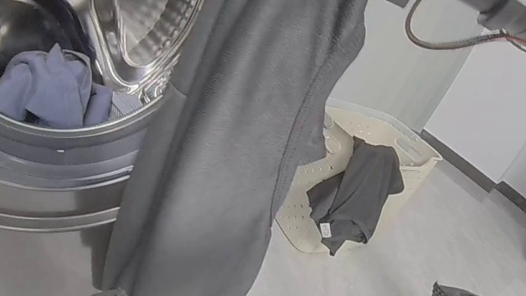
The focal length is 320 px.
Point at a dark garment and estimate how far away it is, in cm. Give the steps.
Location: (345, 202)
Edge pixels: (321, 236), (394, 149)
Size in the image = sqrt((394 - 321)**2 + (236 - 149)**2) = 114 px
Real size ~ 24.4 cm
Depth = focal length * real size / size in the image = 320 * 24.4 / 114 = 68.5 cm
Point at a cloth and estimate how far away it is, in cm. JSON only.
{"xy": [46, 86], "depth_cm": 34.4}
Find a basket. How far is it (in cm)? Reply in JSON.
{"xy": [349, 119], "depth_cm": 94.4}
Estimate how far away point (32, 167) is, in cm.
27.7
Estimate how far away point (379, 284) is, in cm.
81.7
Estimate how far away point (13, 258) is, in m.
0.30
